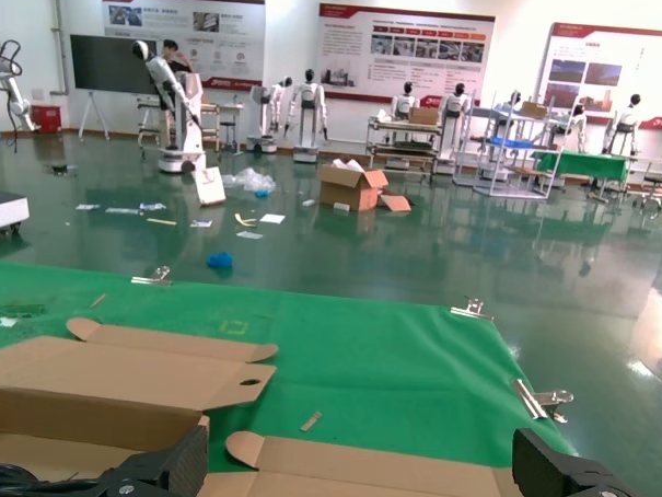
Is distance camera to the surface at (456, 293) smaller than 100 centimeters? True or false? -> false
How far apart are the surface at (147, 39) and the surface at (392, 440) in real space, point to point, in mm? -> 7145 millimeters
